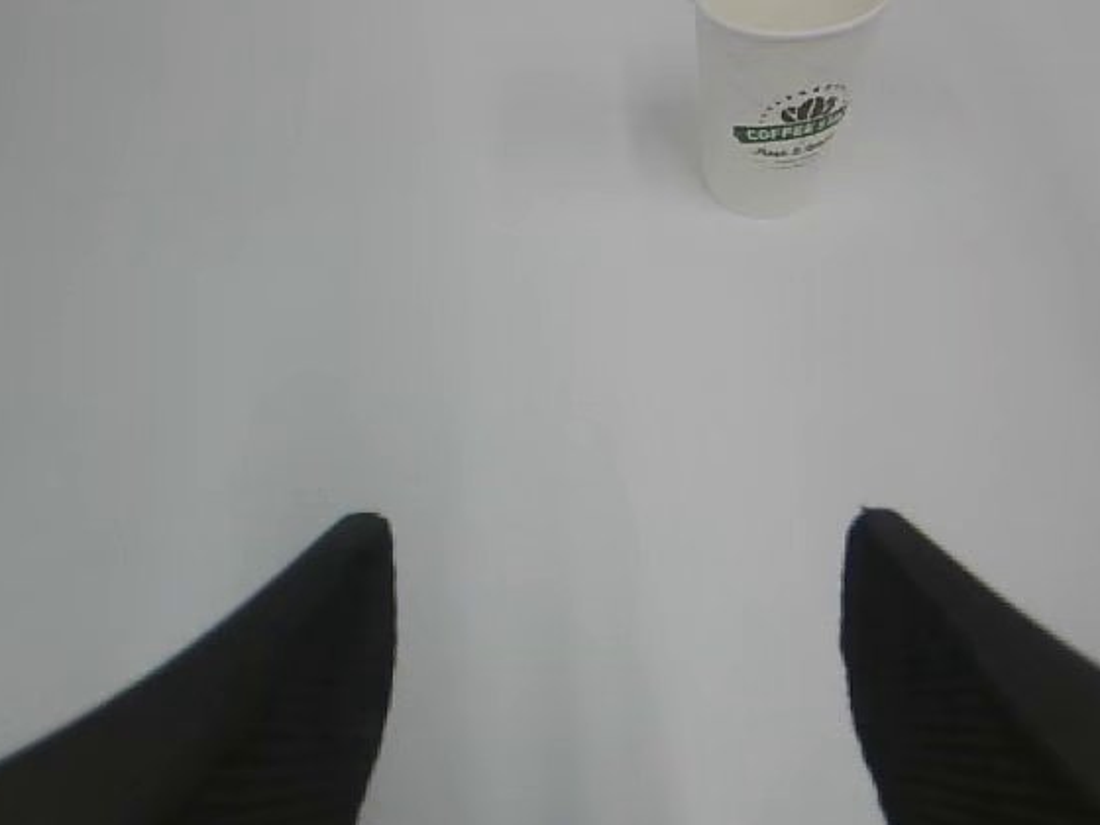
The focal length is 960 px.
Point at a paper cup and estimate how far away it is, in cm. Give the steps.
Position in the image: (790, 63)
Endpoints: (695, 37), (858, 88)
Apparent size = √((858 - 695)² + (88 - 37)²) = 171 px
Actual size ≈ 7.6 cm
Distance from the camera = focal length × actual size / apparent size = 960 × 7.6 / 171 = 42.7 cm
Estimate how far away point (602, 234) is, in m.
0.473
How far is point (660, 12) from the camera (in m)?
0.578
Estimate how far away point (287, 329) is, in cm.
44.1
